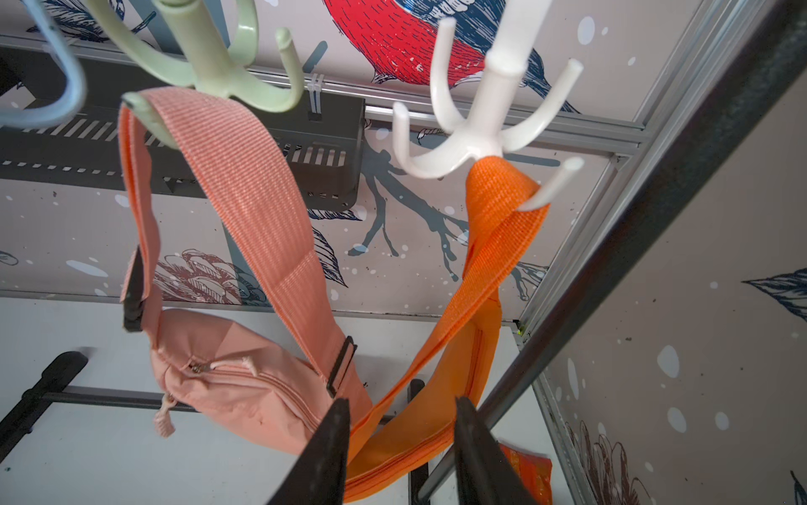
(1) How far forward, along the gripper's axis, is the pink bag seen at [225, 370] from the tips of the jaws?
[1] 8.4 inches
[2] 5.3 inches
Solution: 2
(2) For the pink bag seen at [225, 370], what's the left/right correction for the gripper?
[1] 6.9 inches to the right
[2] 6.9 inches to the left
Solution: 2
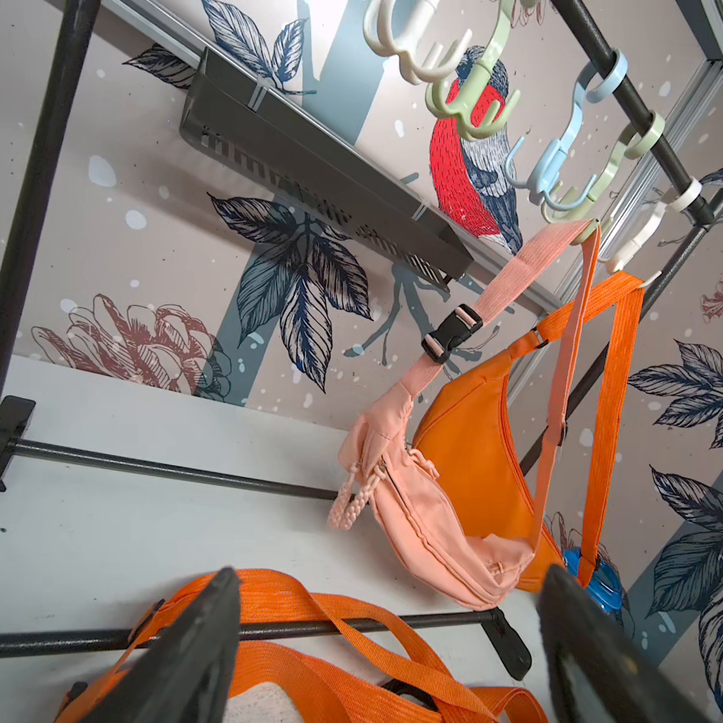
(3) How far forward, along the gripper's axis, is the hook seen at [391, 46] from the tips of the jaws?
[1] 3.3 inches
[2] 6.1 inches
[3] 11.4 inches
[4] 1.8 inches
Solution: 3
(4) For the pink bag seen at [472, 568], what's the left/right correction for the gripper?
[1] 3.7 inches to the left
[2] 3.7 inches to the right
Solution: 2
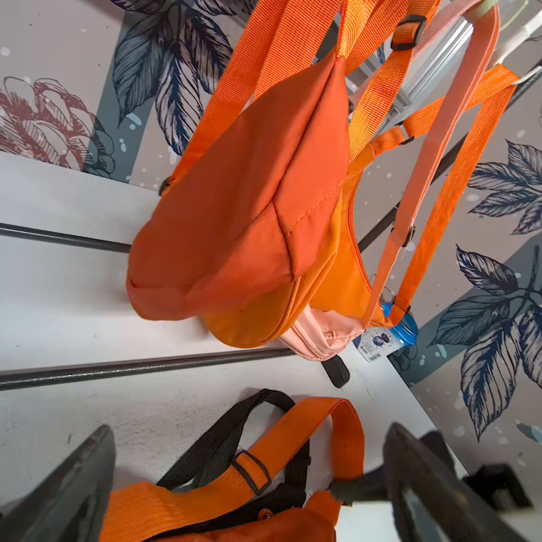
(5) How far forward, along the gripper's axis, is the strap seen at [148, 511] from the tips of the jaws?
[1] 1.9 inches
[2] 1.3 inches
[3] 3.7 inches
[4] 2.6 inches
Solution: 4
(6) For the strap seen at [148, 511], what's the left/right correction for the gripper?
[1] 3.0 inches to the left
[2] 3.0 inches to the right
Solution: 1
